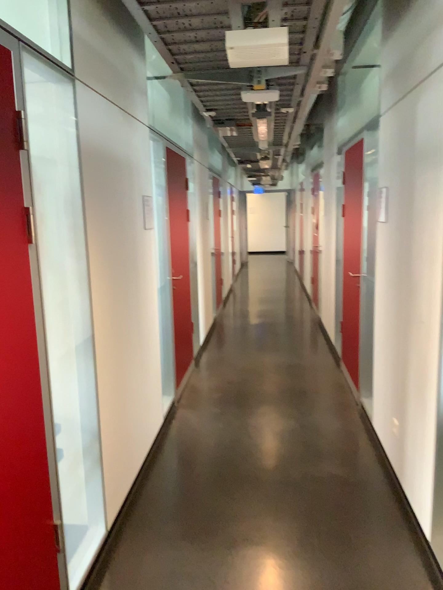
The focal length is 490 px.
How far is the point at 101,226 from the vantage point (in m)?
2.33

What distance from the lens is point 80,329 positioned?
2.14m

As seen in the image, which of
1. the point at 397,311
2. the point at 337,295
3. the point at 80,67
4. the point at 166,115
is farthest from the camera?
the point at 337,295

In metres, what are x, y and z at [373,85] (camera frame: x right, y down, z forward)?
(0.97, -1.28, 3.11)

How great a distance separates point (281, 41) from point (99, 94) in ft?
2.86

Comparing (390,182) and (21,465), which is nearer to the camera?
(21,465)

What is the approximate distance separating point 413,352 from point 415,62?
1.37 meters

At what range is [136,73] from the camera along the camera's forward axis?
296 centimetres

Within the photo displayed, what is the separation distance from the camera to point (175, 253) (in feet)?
13.6

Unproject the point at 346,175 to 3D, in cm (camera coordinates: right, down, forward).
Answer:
(105, -95, 413)

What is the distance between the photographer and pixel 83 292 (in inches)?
84.1

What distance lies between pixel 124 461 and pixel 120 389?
16.5 inches

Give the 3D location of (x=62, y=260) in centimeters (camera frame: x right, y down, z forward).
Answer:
(-61, -11, 189)

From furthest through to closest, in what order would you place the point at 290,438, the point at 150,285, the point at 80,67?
1. the point at 290,438
2. the point at 150,285
3. the point at 80,67

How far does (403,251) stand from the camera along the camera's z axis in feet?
8.30

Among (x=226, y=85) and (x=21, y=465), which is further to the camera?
(x=226, y=85)

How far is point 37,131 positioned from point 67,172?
23cm

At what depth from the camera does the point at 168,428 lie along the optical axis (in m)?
3.66

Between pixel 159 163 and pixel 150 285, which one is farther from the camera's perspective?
pixel 159 163

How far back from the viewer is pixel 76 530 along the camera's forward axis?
6.53 feet

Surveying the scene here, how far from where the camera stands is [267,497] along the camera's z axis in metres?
2.75

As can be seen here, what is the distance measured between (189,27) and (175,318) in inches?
98.7

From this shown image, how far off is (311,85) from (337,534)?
251 cm
